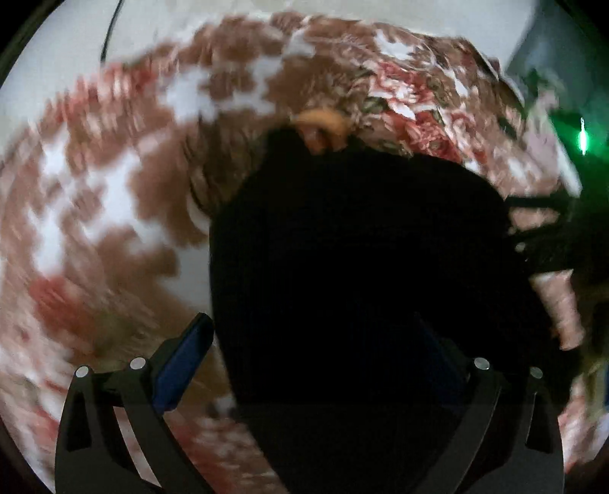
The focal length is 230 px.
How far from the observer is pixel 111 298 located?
0.490 feet

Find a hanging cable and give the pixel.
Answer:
(106, 40)

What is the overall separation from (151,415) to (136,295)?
0.153 metres

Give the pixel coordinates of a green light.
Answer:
[582, 137]

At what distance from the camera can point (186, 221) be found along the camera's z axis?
191 millimetres

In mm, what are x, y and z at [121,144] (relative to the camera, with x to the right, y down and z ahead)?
(-252, -144, 215)

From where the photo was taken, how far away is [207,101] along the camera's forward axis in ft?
0.863

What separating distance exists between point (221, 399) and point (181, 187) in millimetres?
196

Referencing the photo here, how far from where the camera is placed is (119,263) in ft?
0.535

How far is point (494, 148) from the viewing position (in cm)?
34.9

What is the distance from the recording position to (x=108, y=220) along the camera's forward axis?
0.176 metres

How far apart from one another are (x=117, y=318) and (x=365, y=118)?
0.374m

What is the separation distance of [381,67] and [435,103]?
125mm

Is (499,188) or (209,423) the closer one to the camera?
(209,423)

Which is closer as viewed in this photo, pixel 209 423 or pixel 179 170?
pixel 209 423

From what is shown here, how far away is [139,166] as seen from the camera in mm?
207

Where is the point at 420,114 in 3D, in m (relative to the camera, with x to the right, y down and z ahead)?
(0.196, -0.239, 0.324)

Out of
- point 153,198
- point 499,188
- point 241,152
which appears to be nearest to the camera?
point 153,198

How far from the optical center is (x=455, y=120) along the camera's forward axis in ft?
1.130
